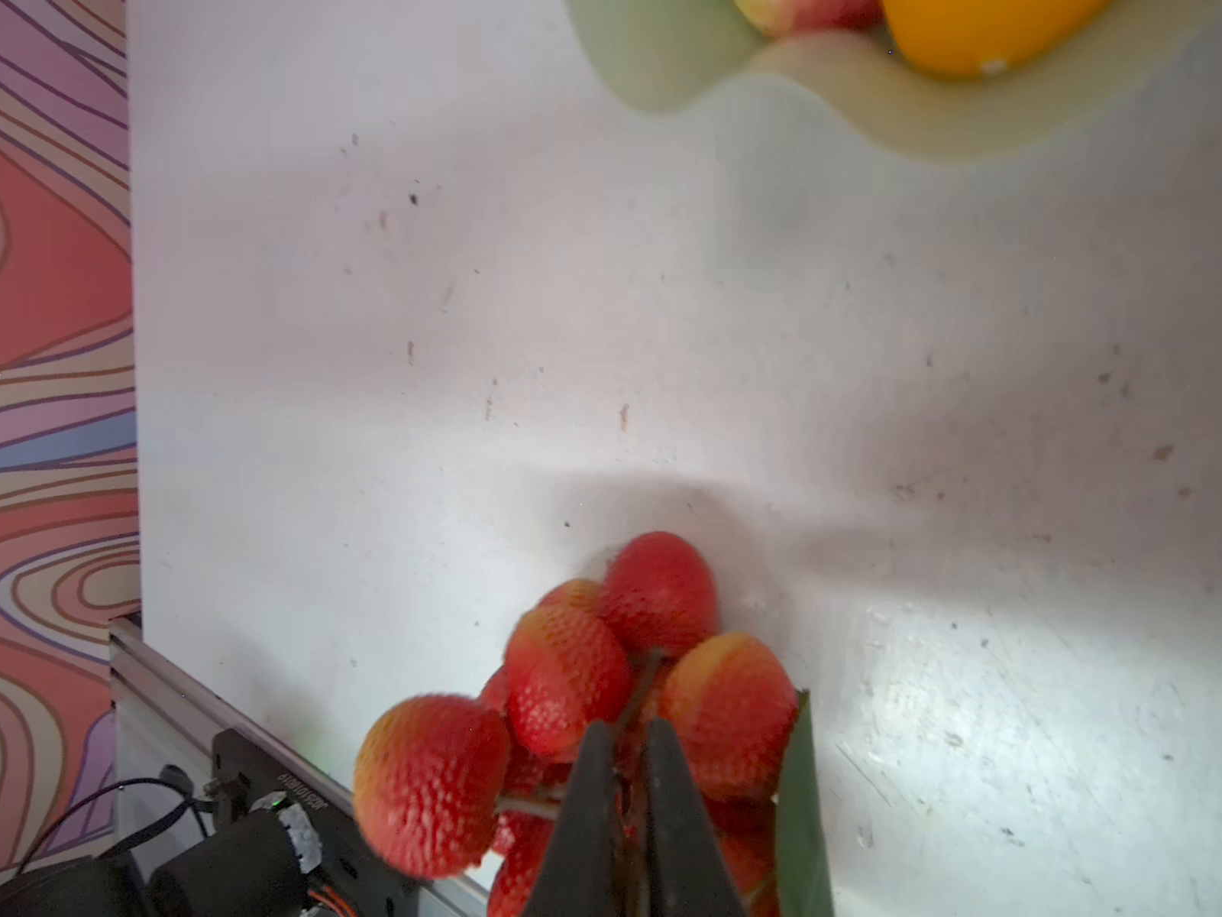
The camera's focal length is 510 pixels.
1. Would choosing the red-yellow fruit at [435, 746] be an error if the request was for whichever of the red-yellow fruit at [435, 746] and the small round orange at [965, 40] is further left in the image? Answer in JSON.
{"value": "no"}
2. Suppose the small round orange at [965, 40] is dragged straight away from the red-yellow fruit at [435, 746]. Which way does it move in the camera's view, left or right? Answer in JSON.
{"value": "right"}
3. If a scanner read this picture from top to bottom, which of the red-yellow fruit at [435, 746] or the small round orange at [965, 40] would get scanned last? Answer in JSON.
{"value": "the red-yellow fruit"}
